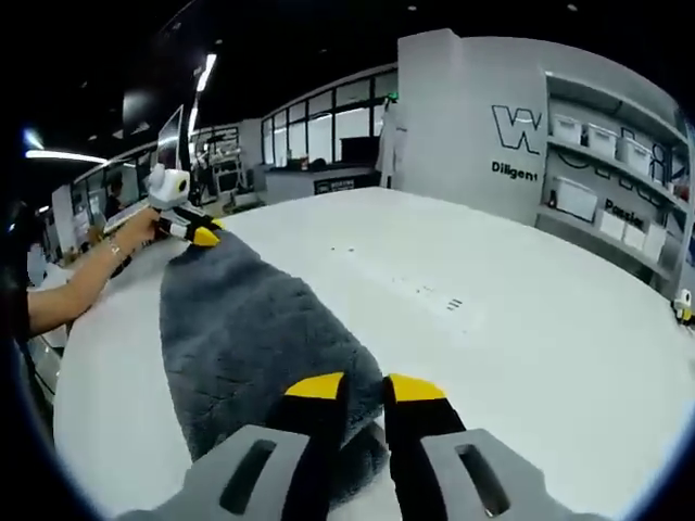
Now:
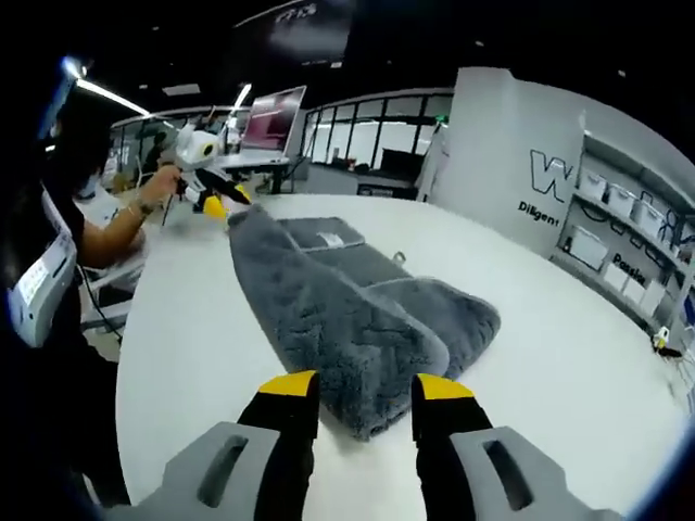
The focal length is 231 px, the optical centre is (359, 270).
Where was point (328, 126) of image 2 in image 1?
[284, 129]
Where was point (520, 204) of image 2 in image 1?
[492, 165]
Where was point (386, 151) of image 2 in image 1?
[344, 140]
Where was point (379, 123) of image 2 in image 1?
[332, 115]
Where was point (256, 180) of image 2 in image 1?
[223, 199]
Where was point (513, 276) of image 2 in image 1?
[477, 277]
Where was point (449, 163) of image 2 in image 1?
[407, 138]
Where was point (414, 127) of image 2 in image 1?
[367, 110]
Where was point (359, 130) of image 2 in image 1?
[315, 126]
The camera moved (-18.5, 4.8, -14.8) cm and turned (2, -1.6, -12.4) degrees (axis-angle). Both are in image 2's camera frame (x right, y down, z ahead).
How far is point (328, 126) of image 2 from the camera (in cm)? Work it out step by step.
In image 1: (284, 129)
Lens distortion: too large to triangulate
Depth: about 523.2 cm
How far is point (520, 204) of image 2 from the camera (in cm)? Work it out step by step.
In image 1: (492, 165)
Lens distortion: too large to triangulate
Depth: about 204.8 cm
